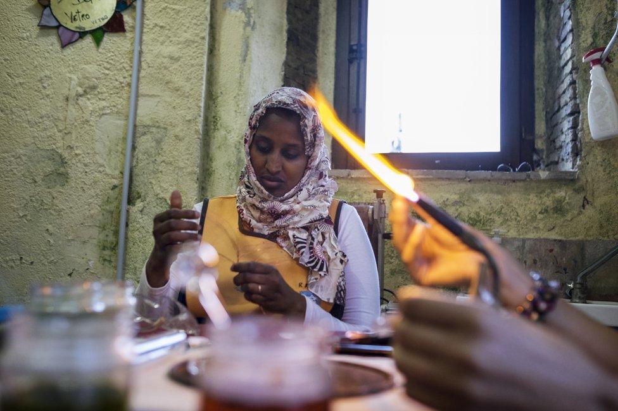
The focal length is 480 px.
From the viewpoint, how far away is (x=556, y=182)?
2.93m

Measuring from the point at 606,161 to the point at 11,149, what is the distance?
11.6 ft

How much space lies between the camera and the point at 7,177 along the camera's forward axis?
289 centimetres

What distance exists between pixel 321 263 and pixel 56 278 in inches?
70.4

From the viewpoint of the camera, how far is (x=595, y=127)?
9.03ft

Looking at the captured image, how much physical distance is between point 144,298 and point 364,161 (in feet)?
1.97

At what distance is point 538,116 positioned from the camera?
10.9 feet

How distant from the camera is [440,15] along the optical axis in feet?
11.2

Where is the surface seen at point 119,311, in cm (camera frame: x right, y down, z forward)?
(-19, 11, 48)

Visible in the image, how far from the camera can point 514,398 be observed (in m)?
0.53

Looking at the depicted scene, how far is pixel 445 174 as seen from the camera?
3.05 meters

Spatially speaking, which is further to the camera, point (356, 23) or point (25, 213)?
point (356, 23)

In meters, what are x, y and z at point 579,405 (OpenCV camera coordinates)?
(0.31, 0.23, 0.56)

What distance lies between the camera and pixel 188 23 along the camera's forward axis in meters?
2.81

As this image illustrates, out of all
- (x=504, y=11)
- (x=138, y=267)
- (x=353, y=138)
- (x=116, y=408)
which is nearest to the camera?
(x=116, y=408)

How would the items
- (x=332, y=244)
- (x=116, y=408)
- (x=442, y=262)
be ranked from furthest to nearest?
1. (x=332, y=244)
2. (x=442, y=262)
3. (x=116, y=408)

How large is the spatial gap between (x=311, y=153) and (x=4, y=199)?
1.99 m

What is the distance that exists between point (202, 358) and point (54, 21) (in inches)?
114

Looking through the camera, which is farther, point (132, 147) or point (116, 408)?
point (132, 147)

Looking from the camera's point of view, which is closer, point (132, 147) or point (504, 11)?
point (132, 147)

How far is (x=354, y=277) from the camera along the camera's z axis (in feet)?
6.50

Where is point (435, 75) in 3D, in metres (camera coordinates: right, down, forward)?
(0.90, -0.92, 3.42)

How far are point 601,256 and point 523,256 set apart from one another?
415mm
